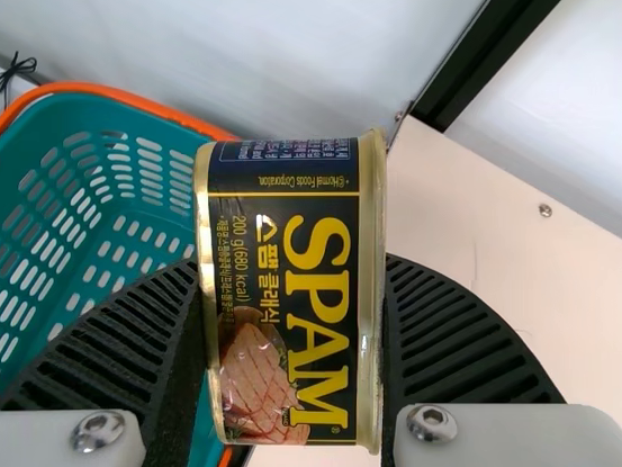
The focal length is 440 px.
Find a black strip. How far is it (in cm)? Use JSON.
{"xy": [511, 15], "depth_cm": 32.2}
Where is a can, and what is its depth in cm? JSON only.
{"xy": [291, 210], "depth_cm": 10.8}
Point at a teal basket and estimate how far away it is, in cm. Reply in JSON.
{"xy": [79, 199], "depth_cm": 47.9}
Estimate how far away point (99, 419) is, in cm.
6.9
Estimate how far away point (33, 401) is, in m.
0.080
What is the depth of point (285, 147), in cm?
11.3
